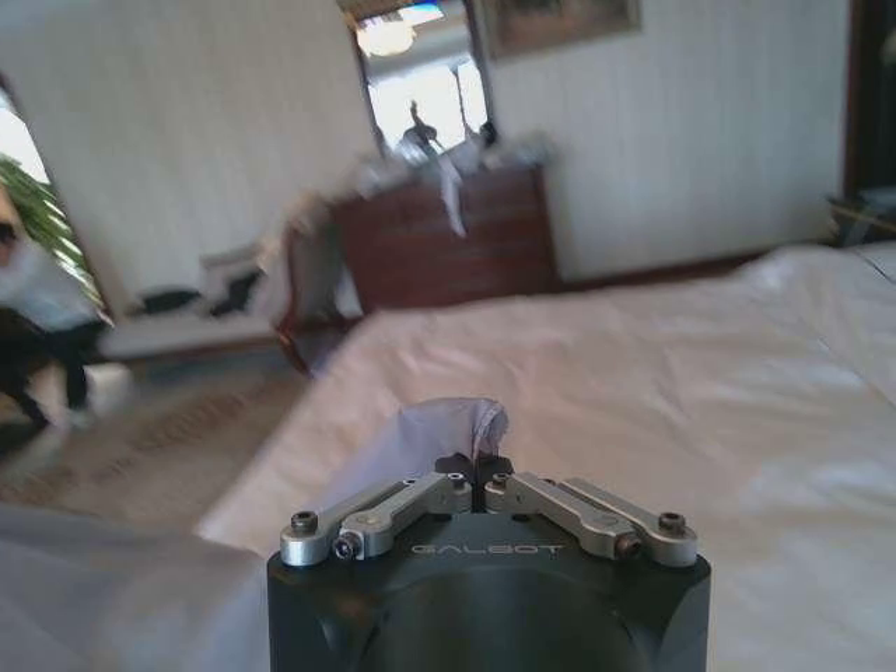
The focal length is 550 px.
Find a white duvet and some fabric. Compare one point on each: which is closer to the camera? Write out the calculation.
White duvet: at (730, 402), depth ≈ 89.0 cm
Fabric: at (38, 290), depth ≈ 311.6 cm
Comparison: 89.0 < 311.6
Closer: white duvet
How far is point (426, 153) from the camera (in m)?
2.990
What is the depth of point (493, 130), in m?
3.110
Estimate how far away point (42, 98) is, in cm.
358.8
